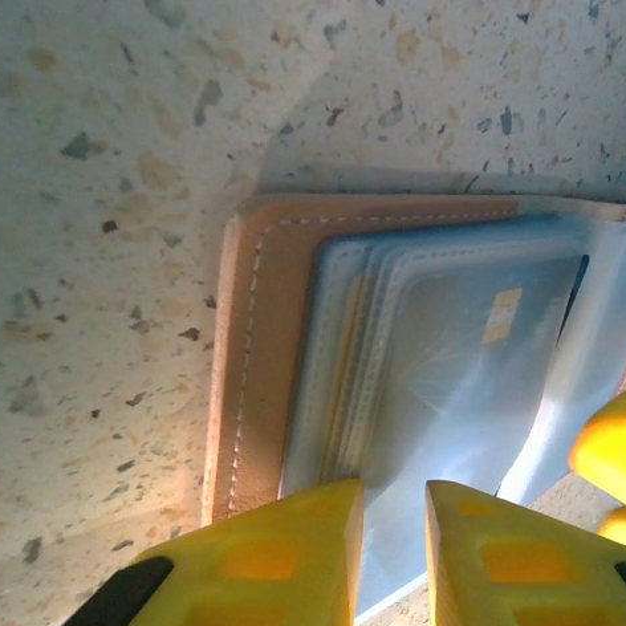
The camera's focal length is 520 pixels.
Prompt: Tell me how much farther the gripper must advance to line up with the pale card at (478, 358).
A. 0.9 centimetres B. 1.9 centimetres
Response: B.

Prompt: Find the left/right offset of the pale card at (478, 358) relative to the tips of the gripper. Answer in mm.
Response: 17 millimetres to the right

